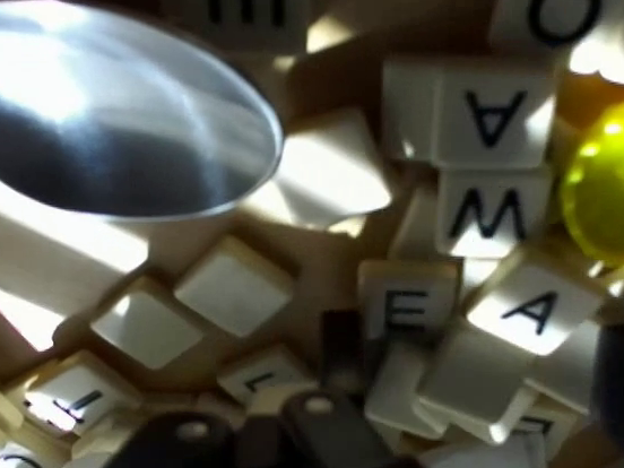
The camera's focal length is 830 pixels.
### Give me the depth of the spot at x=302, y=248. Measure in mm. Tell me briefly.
The depth of the spot at x=302, y=248 is 162 mm.

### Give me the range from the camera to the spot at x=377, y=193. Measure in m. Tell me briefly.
The distance between the lens and the spot at x=377, y=193 is 0.144 m.

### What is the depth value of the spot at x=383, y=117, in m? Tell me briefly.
Along the camera's viewing axis, the spot at x=383, y=117 is 0.138 m out.

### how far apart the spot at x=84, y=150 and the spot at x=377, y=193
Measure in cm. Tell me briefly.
The distance separating the spot at x=84, y=150 and the spot at x=377, y=193 is roughly 5.0 cm.

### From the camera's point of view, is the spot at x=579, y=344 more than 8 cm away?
Yes.

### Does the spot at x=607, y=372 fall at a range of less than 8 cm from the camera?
No.

